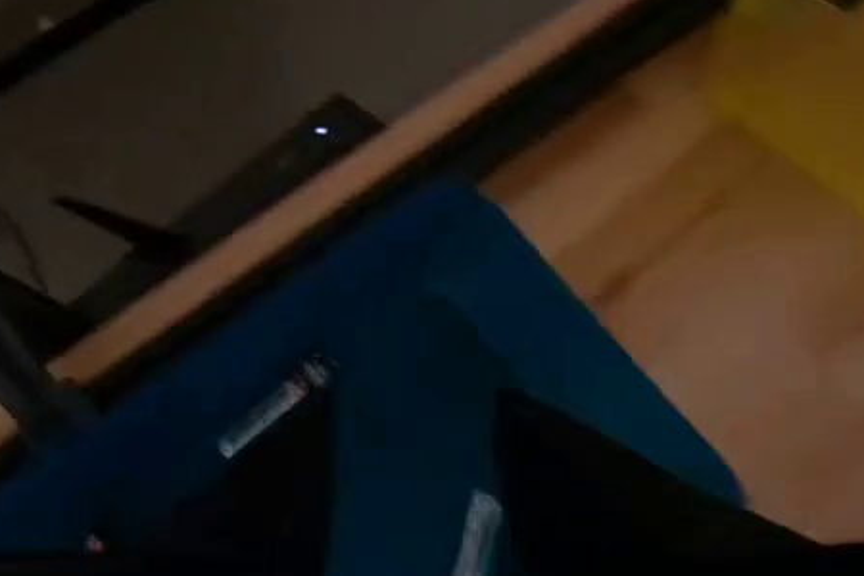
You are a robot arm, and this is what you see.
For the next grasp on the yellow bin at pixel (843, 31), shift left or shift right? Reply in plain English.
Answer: Relative to my fingers, the yellow bin at pixel (843, 31) is on my right.
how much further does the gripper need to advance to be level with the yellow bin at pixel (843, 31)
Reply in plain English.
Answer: The forward distance from the fingertips along the gripper's axis to the yellow bin at pixel (843, 31) is 11.6 centimetres.
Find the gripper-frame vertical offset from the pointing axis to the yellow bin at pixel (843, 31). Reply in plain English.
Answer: Looking through the wrist camera, the vertical separation between the gripper's forward line and the yellow bin at pixel (843, 31) is 7.1 centimetres up.
